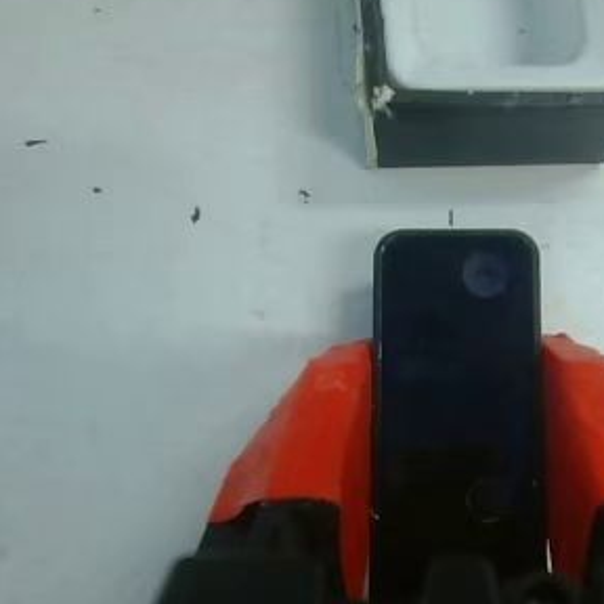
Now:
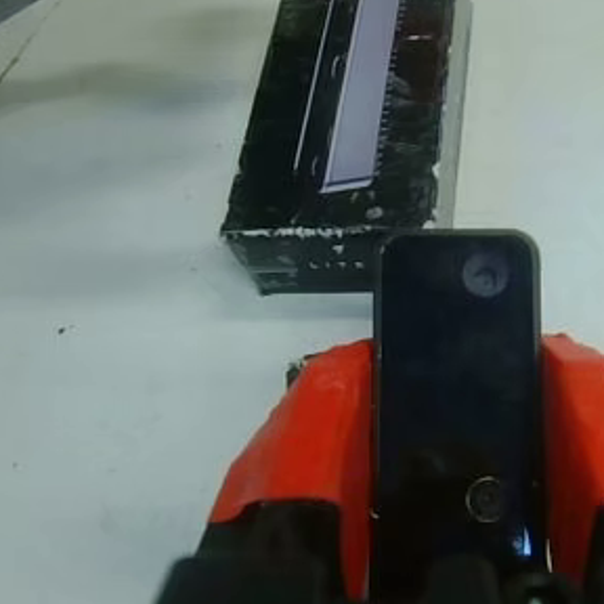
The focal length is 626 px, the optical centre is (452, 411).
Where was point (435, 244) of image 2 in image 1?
moved
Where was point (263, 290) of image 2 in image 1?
out of view
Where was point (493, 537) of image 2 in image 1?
moved
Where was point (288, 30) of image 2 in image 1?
out of view
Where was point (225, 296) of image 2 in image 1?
out of view
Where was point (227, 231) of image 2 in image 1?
out of view
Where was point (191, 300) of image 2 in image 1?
out of view
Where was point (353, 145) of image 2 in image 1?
out of view
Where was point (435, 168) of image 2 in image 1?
out of view
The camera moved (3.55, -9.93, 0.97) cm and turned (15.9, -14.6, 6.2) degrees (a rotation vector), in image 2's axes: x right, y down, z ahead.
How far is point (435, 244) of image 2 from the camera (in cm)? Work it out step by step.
Same point in image 1: it moved, so can't triangulate
Depth: about 11.0 cm
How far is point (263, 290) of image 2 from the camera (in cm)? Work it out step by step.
Same point in image 1: out of view, so can't triangulate
Depth: about 17.0 cm
